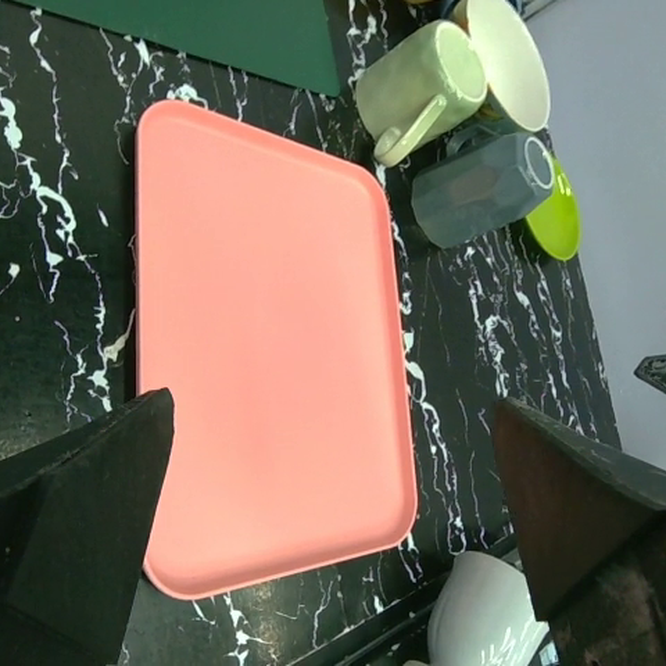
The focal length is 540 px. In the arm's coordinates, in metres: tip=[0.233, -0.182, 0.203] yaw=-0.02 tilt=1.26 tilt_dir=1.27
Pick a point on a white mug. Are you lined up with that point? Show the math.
White mug: pixel (482, 625)
Where the gripper would land if it went straight down: (98, 449)
Gap right in the image ≈ 0.258 m
Gap up in the image ≈ -0.109 m
Image right, in the arm's axes = (cos(yaw), sin(yaw)) = (cos(-0.02), sin(-0.02)) = (1.000, -0.020)
Image up, in the arm's axes = (-sin(yaw), cos(yaw)) = (0.020, 1.000)
Move = gap right × image right + gap up × image up = 0.258 × (1.000, -0.020) + (-0.109) × (0.020, 1.000) = (0.256, -0.114) m
Target = tip + move = (0.233, -0.182) + (0.256, -0.114) = (0.489, -0.296) m
Length of the move = √(0.256² + (-0.114)²) = 0.280 m
Lined up (within 0.02 m)? 0.280 ≥ 0.02, so no
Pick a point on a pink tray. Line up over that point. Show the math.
Pink tray: pixel (269, 315)
Where the gripper would land if it went straight down: (98, 449)
Gap right in the image ≈ 0.103 m
Gap up in the image ≈ 0.099 m
Image right, in the arm's axes = (cos(yaw), sin(yaw)) = (cos(-0.02), sin(-0.02)) = (1.000, -0.020)
Image up, in the arm's axes = (-sin(yaw), cos(yaw)) = (0.020, 1.000)
Move = gap right × image right + gap up × image up = 0.103 × (1.000, -0.020) + 0.099 × (0.020, 1.000) = (0.105, 0.097) m
Target = tip + move = (0.233, -0.182) + (0.105, 0.097) = (0.338, -0.085) m
Length of the move = √(0.105² + 0.097²) = 0.143 m
Already lined up (within 0.02 m)? 0.143 ≥ 0.02, so no
